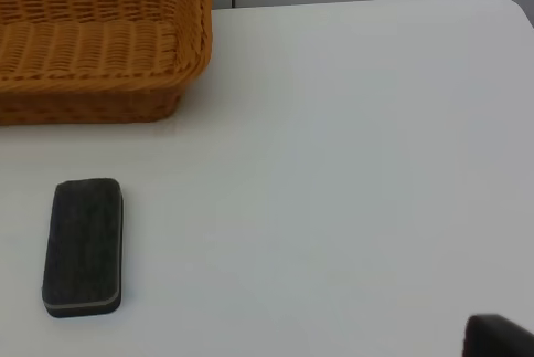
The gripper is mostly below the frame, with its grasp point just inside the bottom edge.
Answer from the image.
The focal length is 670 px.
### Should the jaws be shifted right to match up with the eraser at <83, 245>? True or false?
False

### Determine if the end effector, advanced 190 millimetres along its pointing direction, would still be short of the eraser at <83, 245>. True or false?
True

